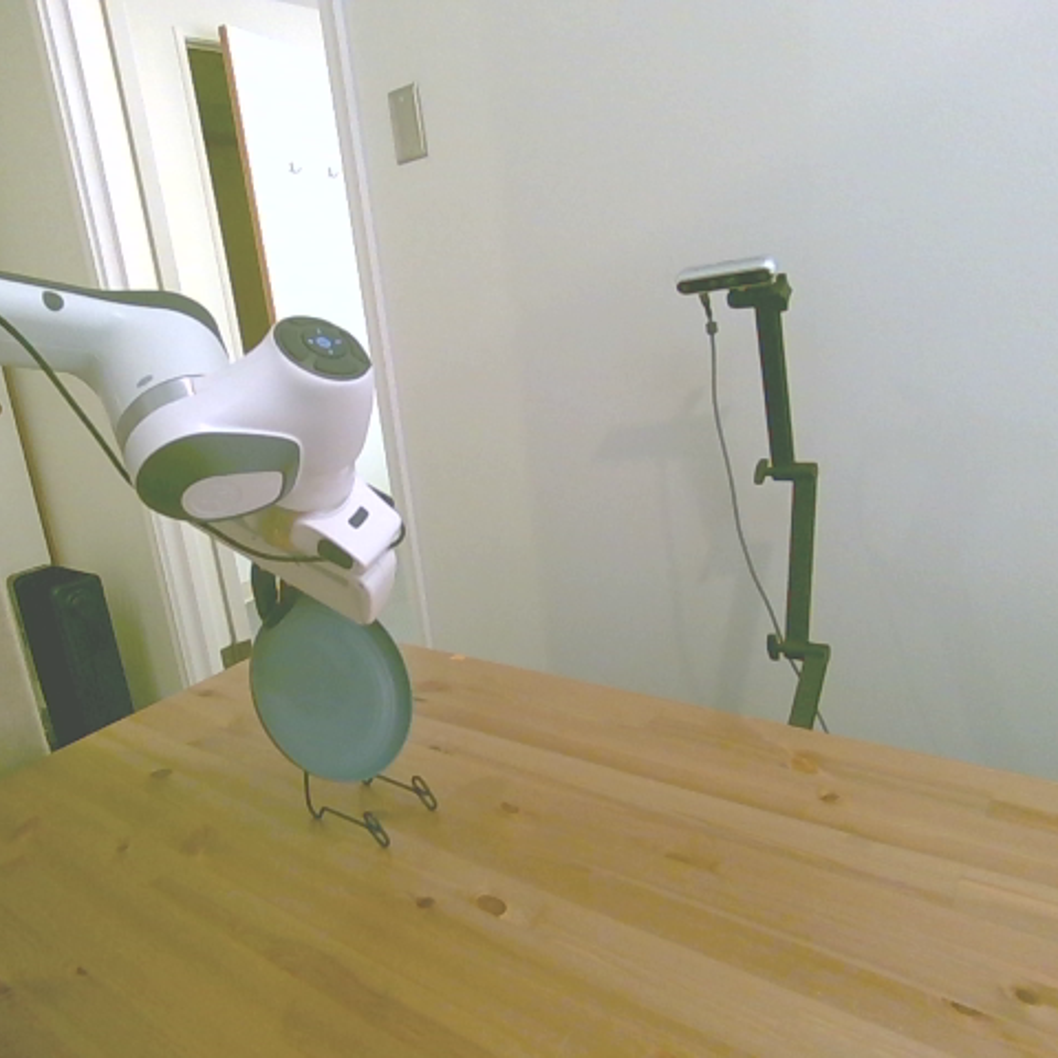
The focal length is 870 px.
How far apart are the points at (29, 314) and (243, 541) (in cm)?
26.5
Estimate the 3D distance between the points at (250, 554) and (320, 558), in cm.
9.3
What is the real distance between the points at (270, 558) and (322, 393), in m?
0.222
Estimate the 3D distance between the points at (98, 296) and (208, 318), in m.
0.080
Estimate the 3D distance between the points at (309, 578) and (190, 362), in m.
0.227
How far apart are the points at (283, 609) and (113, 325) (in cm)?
31.1
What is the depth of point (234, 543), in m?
0.762
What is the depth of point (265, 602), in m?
0.815
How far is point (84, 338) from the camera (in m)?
0.593
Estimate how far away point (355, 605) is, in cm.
73.9
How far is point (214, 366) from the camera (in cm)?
60.3
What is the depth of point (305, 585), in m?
0.755
